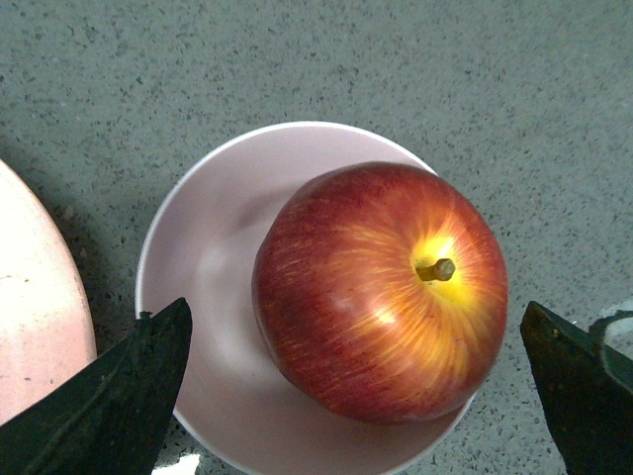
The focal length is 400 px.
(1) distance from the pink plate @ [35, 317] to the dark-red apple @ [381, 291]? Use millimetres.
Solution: Roughly 115 mm.
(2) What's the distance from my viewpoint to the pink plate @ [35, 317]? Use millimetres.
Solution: 130 mm or so.
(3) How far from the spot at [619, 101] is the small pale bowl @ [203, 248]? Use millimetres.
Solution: I get 280 mm.
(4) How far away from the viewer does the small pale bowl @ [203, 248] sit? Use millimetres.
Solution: Around 149 mm.
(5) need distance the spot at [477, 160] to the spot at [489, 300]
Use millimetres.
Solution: Approximately 130 mm.
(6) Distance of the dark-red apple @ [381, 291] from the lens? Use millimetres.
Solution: About 96 mm from the camera.
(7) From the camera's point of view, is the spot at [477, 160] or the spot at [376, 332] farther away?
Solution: That's the spot at [477, 160].
